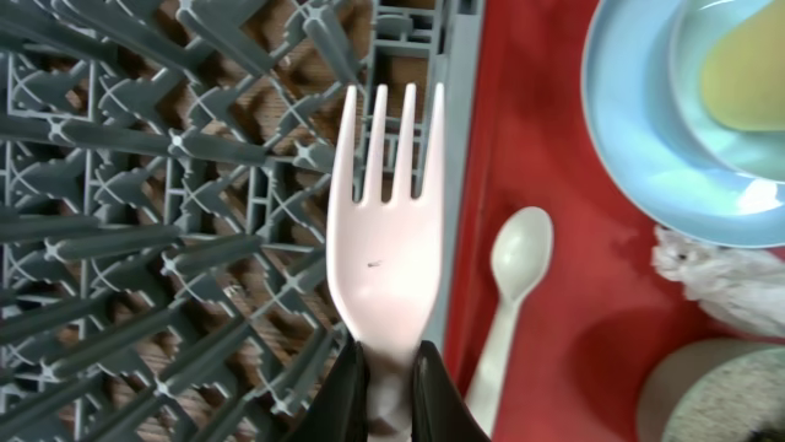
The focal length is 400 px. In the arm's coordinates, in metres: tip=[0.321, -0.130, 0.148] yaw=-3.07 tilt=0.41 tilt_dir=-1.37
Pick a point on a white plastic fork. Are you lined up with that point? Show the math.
White plastic fork: at (399, 280)
Where the gripper would land: (389, 363)
Error right in the picture ≈ 0.002 m
Error up in the picture ≈ 0.020 m
Picture right, in the arm's axes = (cos(yaw), sin(yaw)) = (cos(-3.07), sin(-3.07)) = (-0.997, -0.072)
Picture up, in the arm's axes = (-sin(yaw), cos(yaw)) = (0.072, -0.997)
Move = error right × picture right + error up × picture up = 0.002 × (-0.997, -0.072) + 0.020 × (0.072, -0.997) = (-0.001, -0.020) m
Goal = tip + move = (0.321, -0.130) + (-0.001, -0.020) = (0.320, -0.150) m
Length of the move = √((-0.001)² + (-0.020)²) = 0.02002 m
Lined up (within 0.02 m)? 0.02002 ≥ 0.02, so no
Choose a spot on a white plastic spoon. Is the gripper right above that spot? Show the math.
White plastic spoon: at (524, 240)
Where the gripper would land: (389, 363)
Error right in the picture ≈ 0.070 m
Error up in the picture ≈ 0.019 m
Picture right, in the arm's axes = (cos(yaw), sin(yaw)) = (cos(-3.07), sin(-3.07)) = (-0.997, -0.072)
Picture up, in the arm's axes = (-sin(yaw), cos(yaw)) = (0.072, -0.997)
Move = error right × picture right + error up × picture up = 0.070 × (-0.997, -0.072) + 0.019 × (0.072, -0.997) = (-0.068, -0.024) m
Goal = tip + move = (0.321, -0.130) + (-0.068, -0.024) = (0.253, -0.154) m
Length of the move = √((-0.068)² + (-0.024)²) = 0.072 m
Lined up (within 0.02 m)? 0.072 ≥ 0.02, so no
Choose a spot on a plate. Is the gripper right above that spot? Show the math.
Plate: at (718, 204)
Where the gripper would land: (389, 363)
Error right in the picture ≈ 0.182 m
Error up in the picture ≈ 0.041 m
Picture right, in the arm's axes = (cos(yaw), sin(yaw)) = (cos(-3.07), sin(-3.07)) = (-0.997, -0.072)
Picture up, in the arm's axes = (-sin(yaw), cos(yaw)) = (0.072, -0.997)
Move = error right × picture right + error up × picture up = 0.182 × (-0.997, -0.072) + 0.041 × (0.072, -0.997) = (-0.179, -0.054) m
Goal = tip + move = (0.321, -0.130) + (-0.179, -0.054) = (0.142, -0.184) m
Length of the move = √((-0.179)² + (-0.054)²) = 0.187 m
Lined up (within 0.02 m)? 0.187 ≥ 0.02, so no
